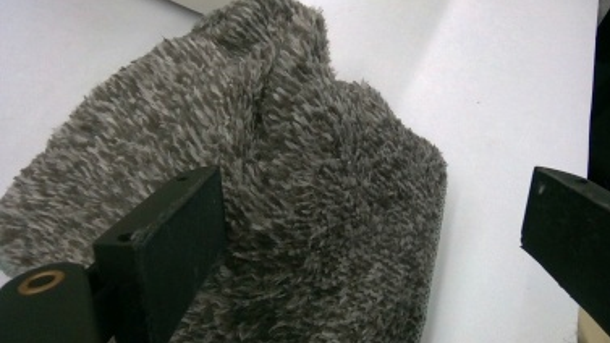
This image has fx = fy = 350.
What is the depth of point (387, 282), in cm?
12.0
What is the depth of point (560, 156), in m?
0.192
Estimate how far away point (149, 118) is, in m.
0.111
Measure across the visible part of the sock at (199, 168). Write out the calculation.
True span ≈ 15.7 cm
Opposite edges: (23, 168), (445, 168)
Span in pixels = 445 - 23 = 422 px
